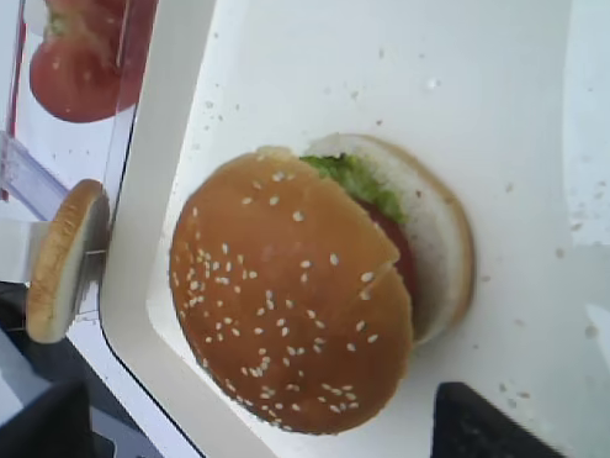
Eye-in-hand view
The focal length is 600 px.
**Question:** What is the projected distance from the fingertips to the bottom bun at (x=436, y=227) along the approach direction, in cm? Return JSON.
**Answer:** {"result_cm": 8.2}

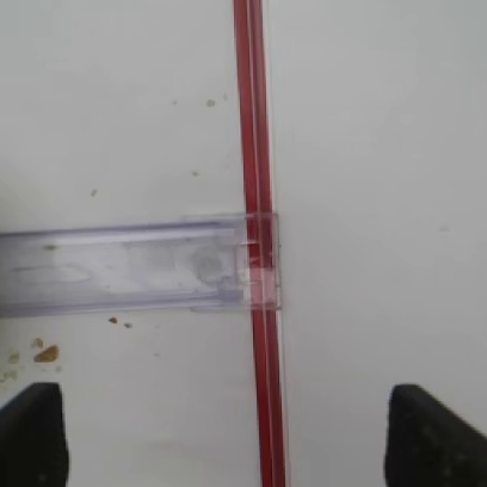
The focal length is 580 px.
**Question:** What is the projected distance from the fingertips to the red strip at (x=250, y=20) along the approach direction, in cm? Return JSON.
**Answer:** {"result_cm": 13.0}

